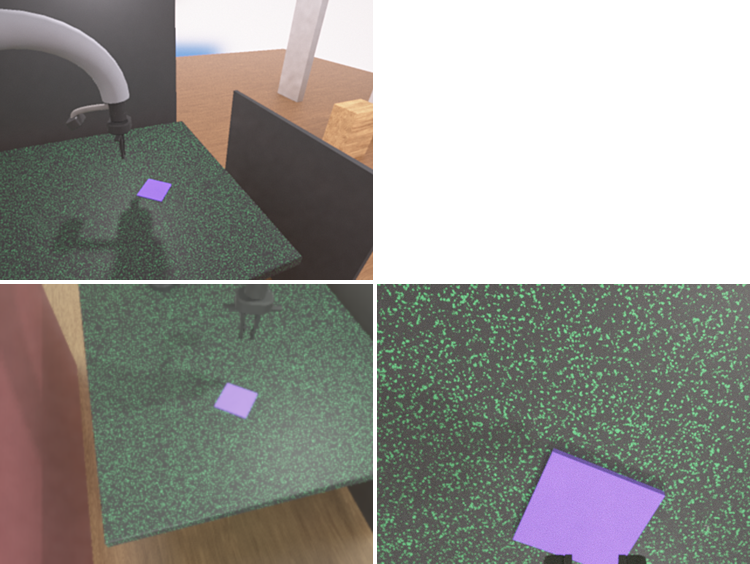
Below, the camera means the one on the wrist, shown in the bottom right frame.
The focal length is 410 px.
Question: fingertips to the tile @ 586,511, forward component along the tool axis only?
Answer: 0.11 meters.

Question: How far should the hand move laterally to line up with the tile @ 586,511?
Answer: Left: 0.01 meters.

